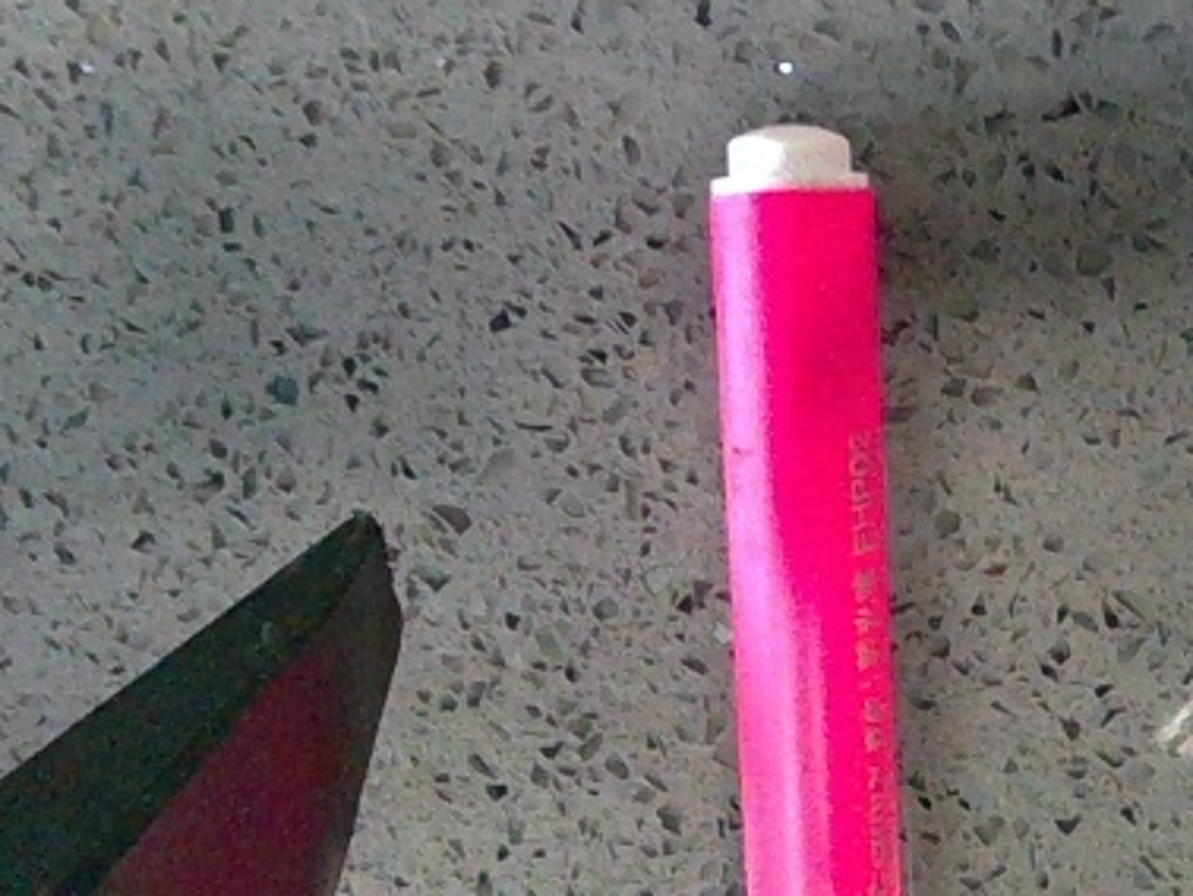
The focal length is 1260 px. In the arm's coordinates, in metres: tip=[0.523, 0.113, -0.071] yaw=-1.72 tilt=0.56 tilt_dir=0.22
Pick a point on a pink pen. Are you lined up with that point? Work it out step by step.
Pink pen: at (793, 203)
Going straight down, the gripper lands at: (919, 504)
Gap right in the picture ≈ -0.011 m
Gap up in the picture ≈ 0.030 m
Picture right, in the arm's axes = (cos(yaw), sin(yaw)) = (cos(-1.72), sin(-1.72)) = (-0.149, -0.989)
Picture up, in the arm's axes = (-sin(yaw), cos(yaw)) = (0.989, -0.149)
Move = gap right · picture right + gap up · picture up = -0.011 · (-0.149, -0.989) + 0.030 · (0.989, -0.149) = (0.031, 0.006) m
Target = tip + move = (0.523, 0.113) + (0.031, 0.006) = (0.554, 0.119) m
Distance to move = √(0.031² + 0.006²) = 0.032 m
Lined up (within 0.02 m)? 0.032 ≥ 0.02, so no
